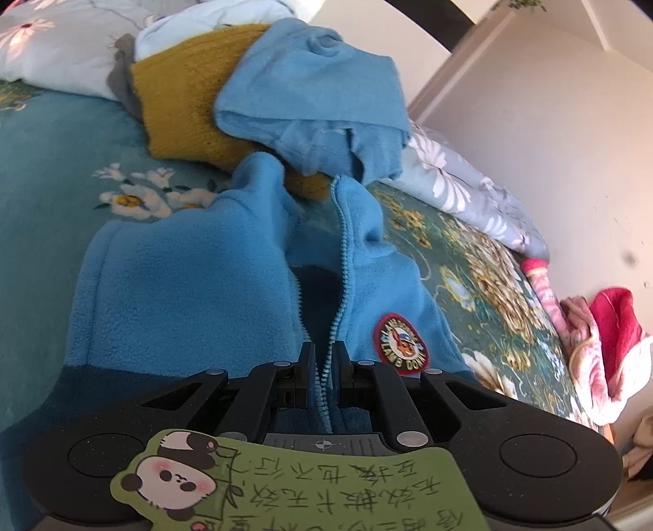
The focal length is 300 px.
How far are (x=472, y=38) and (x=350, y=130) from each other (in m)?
3.733

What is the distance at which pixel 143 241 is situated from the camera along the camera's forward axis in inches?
5.94

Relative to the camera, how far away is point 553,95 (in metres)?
1.682

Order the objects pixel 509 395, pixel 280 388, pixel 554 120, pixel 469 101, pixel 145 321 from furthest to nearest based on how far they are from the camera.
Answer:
1. pixel 469 101
2. pixel 554 120
3. pixel 509 395
4. pixel 145 321
5. pixel 280 388

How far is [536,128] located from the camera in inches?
73.49

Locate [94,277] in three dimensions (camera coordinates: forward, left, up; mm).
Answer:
(125, 118, 1)

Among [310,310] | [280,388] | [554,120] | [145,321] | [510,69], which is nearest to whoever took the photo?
[280,388]

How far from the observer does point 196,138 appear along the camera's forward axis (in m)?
0.267

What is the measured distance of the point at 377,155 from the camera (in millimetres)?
317

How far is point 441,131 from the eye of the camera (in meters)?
2.855

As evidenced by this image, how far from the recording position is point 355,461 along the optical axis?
5.3 cm

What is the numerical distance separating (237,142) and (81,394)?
0.259 m

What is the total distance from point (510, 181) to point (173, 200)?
2.611 metres

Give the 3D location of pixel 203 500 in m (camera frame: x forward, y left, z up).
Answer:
(0.041, 0.022, -0.040)

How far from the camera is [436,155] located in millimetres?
679

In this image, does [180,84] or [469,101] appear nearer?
[180,84]

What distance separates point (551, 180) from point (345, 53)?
7.632ft

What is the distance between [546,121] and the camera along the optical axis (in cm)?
177.5

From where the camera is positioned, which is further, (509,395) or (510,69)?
(510,69)

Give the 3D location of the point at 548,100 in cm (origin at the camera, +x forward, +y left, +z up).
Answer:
(173.2, -193.1, 153.7)

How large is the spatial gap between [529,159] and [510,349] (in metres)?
2.321

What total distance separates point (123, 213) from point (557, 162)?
261.9cm

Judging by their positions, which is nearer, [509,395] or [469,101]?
[509,395]
